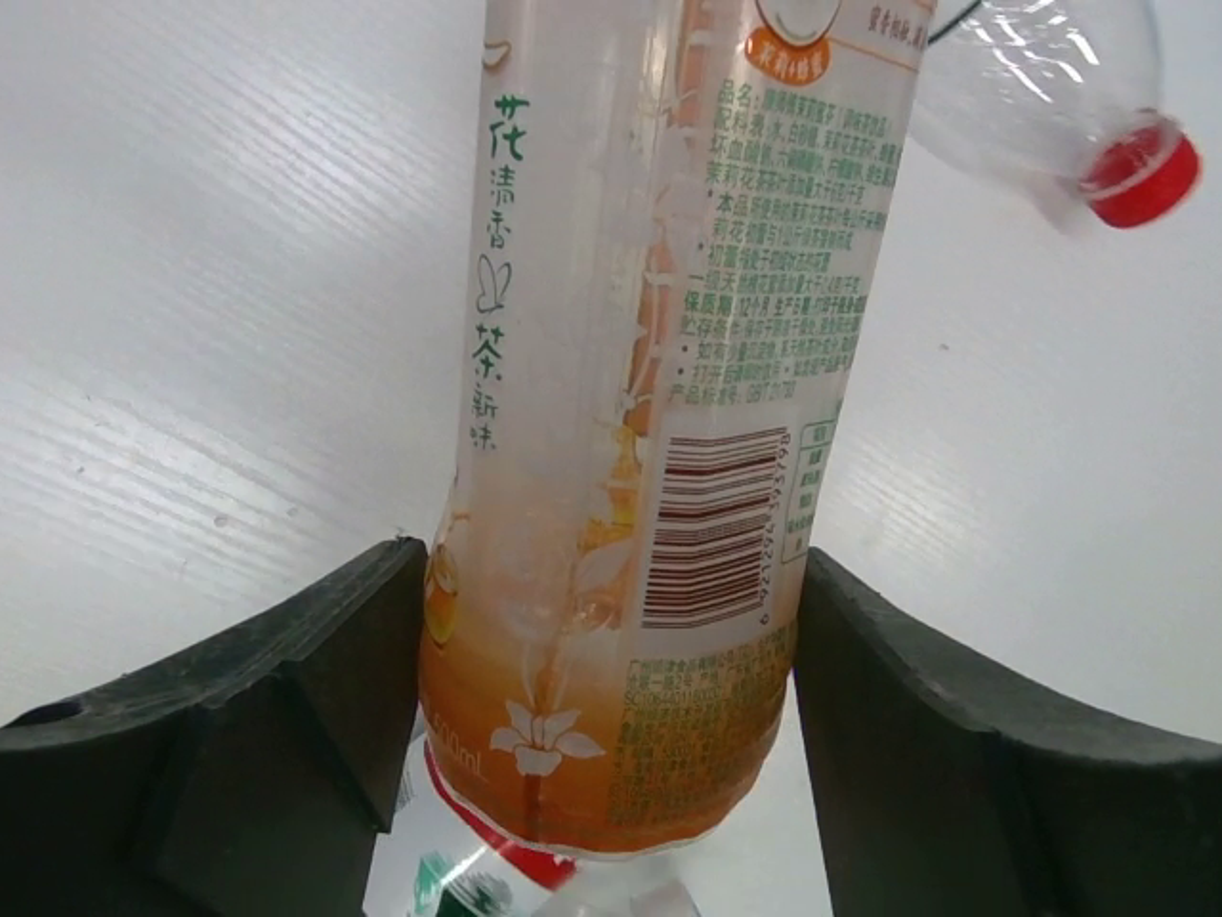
For the barcode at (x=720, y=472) versus the bottle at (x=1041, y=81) in the camera frame, the vertical direction is down.
direction to move the barcode to reach the bottle, left or right: right
the bottle is the destination; in depth from the camera, the barcode goes farther
